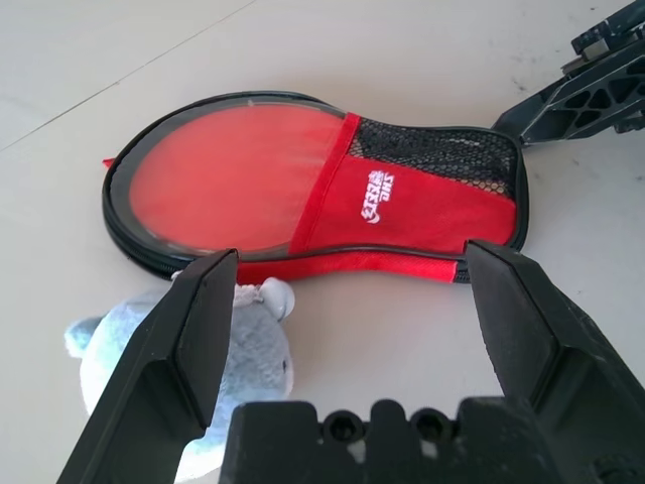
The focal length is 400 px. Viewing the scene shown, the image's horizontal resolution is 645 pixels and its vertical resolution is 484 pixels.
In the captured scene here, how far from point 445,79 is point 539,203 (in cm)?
17.7

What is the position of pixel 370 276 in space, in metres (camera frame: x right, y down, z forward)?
(0.028, 0.020, 0.238)

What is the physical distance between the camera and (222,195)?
290 millimetres

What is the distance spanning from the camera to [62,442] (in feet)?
0.611

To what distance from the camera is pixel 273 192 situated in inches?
11.36

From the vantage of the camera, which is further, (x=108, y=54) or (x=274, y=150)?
(x=108, y=54)

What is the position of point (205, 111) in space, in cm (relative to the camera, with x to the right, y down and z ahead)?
(-10.6, -11.7, 35.5)

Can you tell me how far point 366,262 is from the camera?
237 millimetres

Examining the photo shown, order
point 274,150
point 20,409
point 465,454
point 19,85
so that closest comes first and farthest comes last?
point 465,454 < point 20,409 < point 274,150 < point 19,85

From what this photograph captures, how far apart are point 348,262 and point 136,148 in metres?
0.214

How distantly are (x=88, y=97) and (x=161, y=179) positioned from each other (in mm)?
188

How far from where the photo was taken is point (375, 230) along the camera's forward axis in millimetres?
244

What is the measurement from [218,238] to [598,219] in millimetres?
244

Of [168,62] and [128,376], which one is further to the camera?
[168,62]

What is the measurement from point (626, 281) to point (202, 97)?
1.227ft

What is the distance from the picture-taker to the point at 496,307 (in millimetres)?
101

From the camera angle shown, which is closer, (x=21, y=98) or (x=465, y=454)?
(x=465, y=454)

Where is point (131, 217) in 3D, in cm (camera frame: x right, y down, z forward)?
(-13.6, -1.8, 28.1)

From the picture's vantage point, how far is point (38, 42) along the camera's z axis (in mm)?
510

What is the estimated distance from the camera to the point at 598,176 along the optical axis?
0.277 m

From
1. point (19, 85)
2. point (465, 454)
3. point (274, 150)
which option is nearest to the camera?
point (465, 454)

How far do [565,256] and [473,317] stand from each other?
0.073m

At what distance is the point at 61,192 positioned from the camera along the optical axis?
30.9 centimetres
